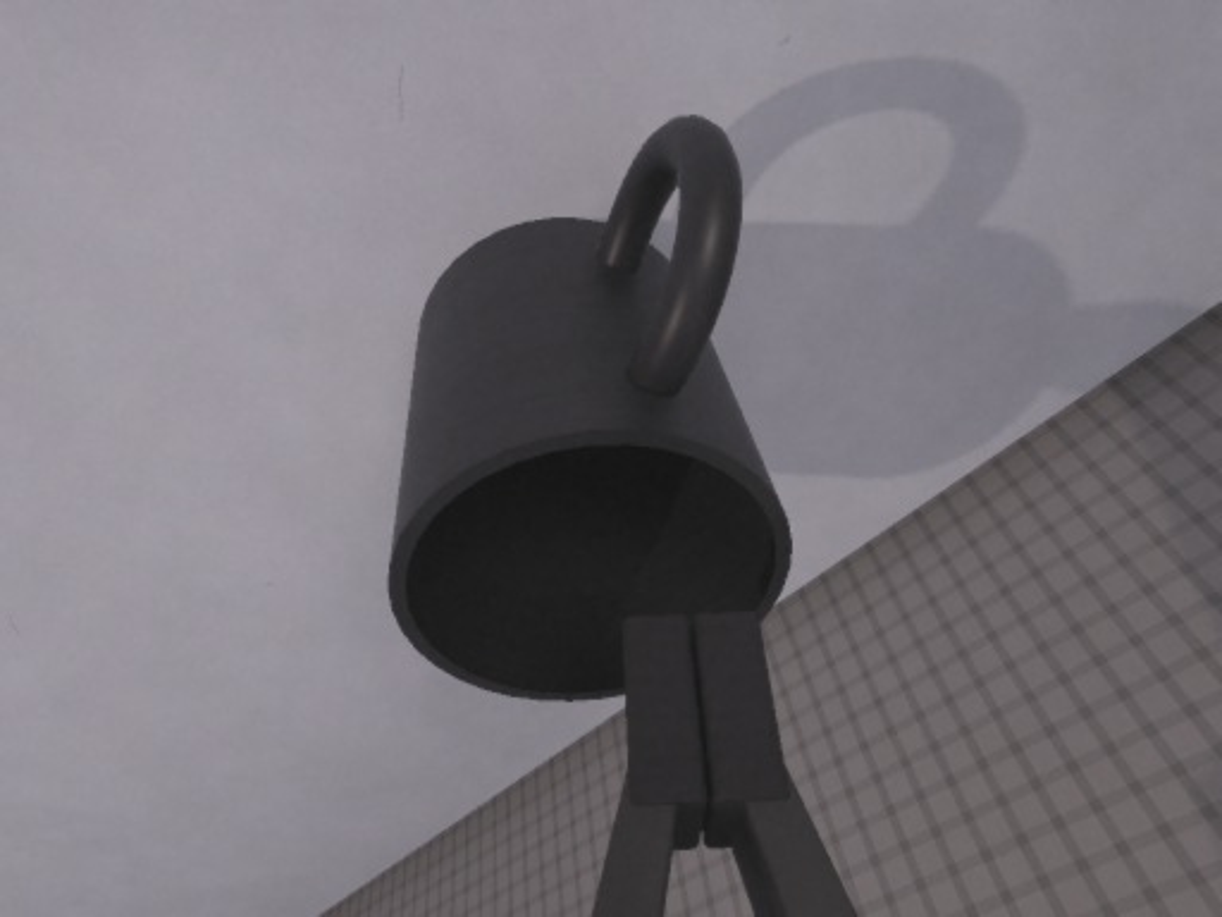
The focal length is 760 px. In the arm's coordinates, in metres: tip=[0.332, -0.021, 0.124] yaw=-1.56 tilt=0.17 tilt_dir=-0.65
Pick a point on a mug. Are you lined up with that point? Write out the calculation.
Mug: pixel (569, 380)
Spot straight below the gripper: (610, 333)
Offset right in the image ≈ -0.014 m
Offset up in the image ≈ 0.030 m (measured parallel to the ground, though from here the point appears below the landing spot)
Image right, in the arm's axes = (cos(yaw), sin(yaw)) = (cos(-1.56), sin(-1.56)) = (0.011, -1.000)
Image up, in the arm's axes = (-sin(yaw), cos(yaw)) = (1.000, 0.011)
Move = offset right × image right + offset up × image up = -0.014 × (0.011, -1.000) + 0.030 × (1.000, 0.011) = (0.030, 0.014) m
Goal = tip + move = (0.332, -0.021) + (0.030, 0.014) = (0.362, -0.007) m
Distance to move = √(0.030² + 0.014²) = 0.033 m
Lined up (within 0.02 m)? 0.033 ≥ 0.02, so no
